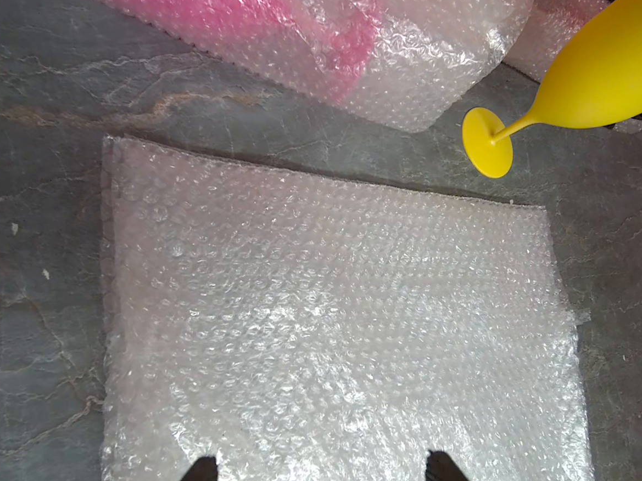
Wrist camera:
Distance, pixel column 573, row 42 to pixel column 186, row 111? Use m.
My estimate is 0.300 metres.
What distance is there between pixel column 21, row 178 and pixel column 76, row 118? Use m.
Roughly 0.047 metres in a straight line.
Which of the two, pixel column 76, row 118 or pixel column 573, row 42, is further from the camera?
Pixel column 573, row 42 sits farther back.
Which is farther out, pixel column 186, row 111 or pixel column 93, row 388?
The farther one is pixel column 186, row 111.
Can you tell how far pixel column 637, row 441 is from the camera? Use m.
It's roughly 0.417 metres from the lens.
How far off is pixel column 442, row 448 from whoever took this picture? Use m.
It's about 0.271 metres away.
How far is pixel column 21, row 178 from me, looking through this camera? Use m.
Around 0.218 metres.
